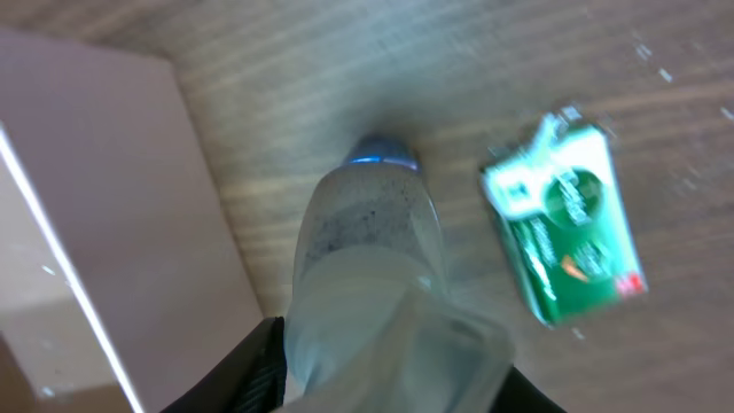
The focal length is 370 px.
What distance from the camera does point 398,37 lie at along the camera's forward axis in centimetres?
18.5

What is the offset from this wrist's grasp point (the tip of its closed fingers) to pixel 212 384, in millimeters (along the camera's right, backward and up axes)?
(-25, 33, 5)

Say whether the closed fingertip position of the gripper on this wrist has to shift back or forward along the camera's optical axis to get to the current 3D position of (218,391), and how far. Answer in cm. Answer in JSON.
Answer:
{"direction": "back", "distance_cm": 3.5}

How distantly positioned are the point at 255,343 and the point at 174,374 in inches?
4.04

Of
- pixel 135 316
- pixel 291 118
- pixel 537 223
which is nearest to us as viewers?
pixel 135 316

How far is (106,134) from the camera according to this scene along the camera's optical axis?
0.459 feet

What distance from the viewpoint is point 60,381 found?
0.842 feet

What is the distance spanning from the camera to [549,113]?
0.618ft

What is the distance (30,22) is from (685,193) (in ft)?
1.173

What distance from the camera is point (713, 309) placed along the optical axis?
0.686 feet

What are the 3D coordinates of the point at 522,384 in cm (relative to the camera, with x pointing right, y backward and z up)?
(2.6, -6.1, -3.0)

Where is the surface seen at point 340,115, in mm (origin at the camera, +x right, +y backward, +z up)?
(-12, -197, 47)

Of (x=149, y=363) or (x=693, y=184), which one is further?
(x=693, y=184)

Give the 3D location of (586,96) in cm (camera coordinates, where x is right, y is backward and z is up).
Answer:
(11.2, -18.5, 5.4)

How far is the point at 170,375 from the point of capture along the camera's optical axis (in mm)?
151

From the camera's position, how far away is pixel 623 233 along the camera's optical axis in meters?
0.173

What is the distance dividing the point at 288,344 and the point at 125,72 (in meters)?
0.140

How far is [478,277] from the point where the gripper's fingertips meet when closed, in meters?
0.137

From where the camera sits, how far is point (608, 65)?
181 millimetres

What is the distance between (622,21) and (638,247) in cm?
11.8

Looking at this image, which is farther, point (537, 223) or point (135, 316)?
point (537, 223)

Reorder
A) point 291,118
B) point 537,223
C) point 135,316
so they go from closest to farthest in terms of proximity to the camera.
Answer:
1. point 135,316
2. point 537,223
3. point 291,118

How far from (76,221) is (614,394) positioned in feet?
0.964

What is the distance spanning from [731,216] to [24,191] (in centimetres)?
30.7

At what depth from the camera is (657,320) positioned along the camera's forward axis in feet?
0.700

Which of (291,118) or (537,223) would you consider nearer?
(537,223)

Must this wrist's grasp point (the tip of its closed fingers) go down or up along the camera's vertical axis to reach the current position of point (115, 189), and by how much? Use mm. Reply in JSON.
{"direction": "up", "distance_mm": 41}
